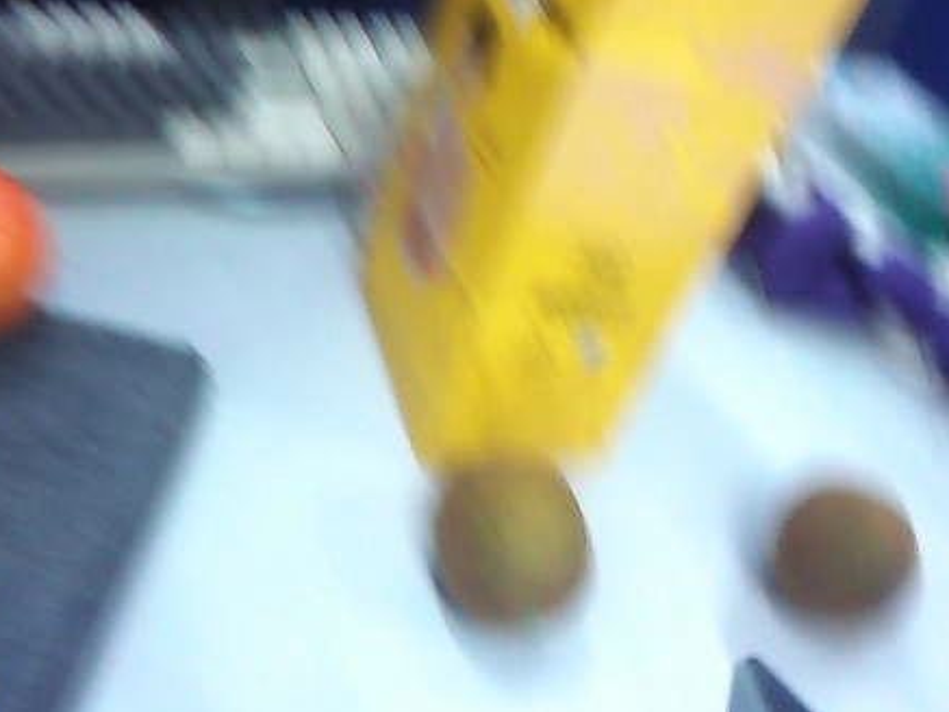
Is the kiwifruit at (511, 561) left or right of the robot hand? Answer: right
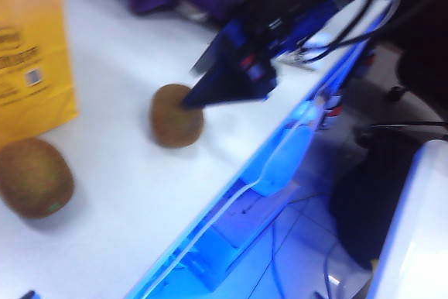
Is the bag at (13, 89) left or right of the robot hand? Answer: left
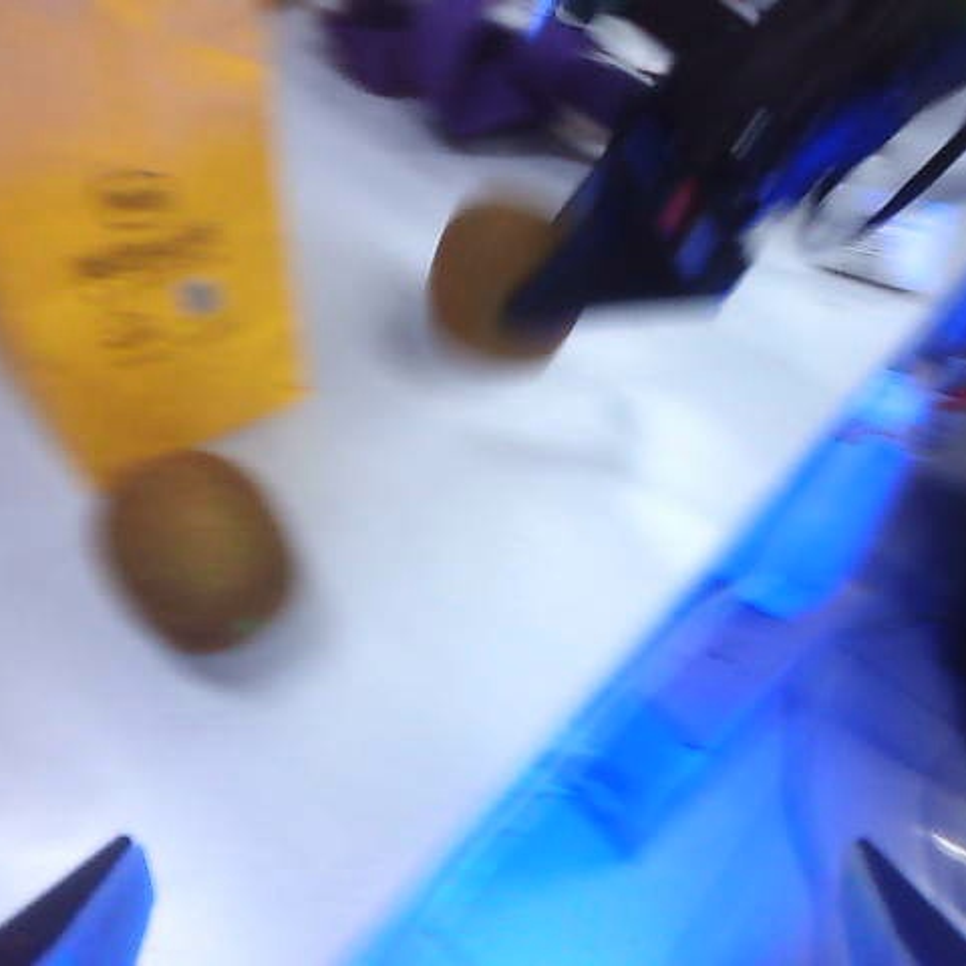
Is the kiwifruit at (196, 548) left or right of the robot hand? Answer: left
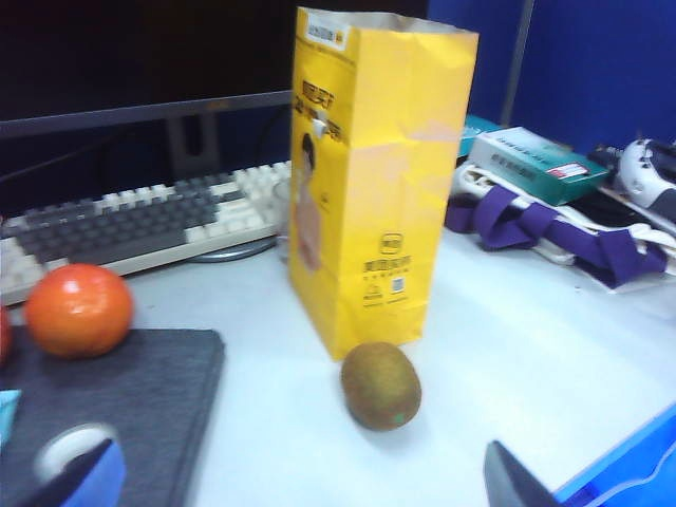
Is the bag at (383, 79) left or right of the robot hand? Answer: right
